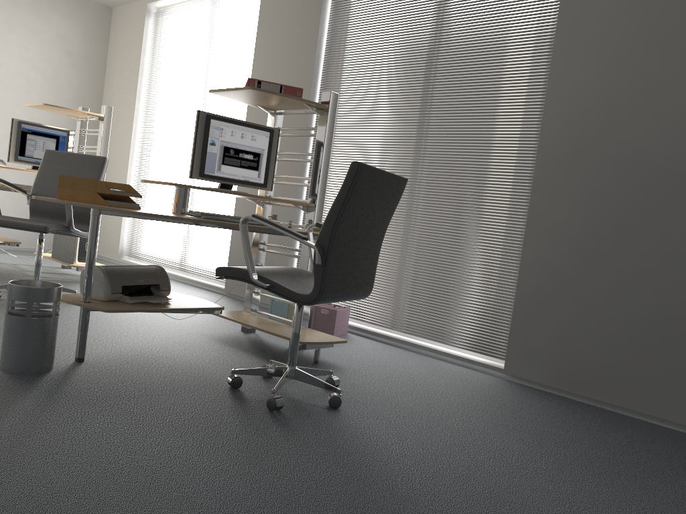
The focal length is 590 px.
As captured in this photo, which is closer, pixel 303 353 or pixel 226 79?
pixel 303 353

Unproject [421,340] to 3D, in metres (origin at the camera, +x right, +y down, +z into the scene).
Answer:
(0.55, 0.59, 4.19)

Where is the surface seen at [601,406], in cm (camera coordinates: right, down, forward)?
(140, 81, 321)

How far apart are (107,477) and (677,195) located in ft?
9.50

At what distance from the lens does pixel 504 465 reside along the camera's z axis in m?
2.18

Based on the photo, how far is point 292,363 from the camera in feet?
8.81

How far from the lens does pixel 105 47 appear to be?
7.14 meters

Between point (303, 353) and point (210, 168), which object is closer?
point (210, 168)

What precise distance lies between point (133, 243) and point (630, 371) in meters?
5.45

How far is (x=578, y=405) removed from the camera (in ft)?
10.4

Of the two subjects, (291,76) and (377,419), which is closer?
(377,419)

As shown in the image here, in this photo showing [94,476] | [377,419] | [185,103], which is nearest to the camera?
[94,476]

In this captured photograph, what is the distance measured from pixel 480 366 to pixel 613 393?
2.60ft

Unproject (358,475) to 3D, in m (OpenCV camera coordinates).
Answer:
(0.05, 0.71, 1.92)

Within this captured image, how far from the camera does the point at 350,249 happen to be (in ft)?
8.21

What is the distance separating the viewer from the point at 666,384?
119 inches

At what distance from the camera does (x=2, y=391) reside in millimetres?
2234

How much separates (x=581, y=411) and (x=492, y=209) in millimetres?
1346

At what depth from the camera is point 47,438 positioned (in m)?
1.88

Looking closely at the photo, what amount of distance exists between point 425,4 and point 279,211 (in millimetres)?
1971

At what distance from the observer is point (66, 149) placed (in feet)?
17.6

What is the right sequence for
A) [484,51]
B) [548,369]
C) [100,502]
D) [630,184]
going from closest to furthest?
[100,502] → [630,184] → [548,369] → [484,51]

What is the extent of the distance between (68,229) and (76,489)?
2.76 metres
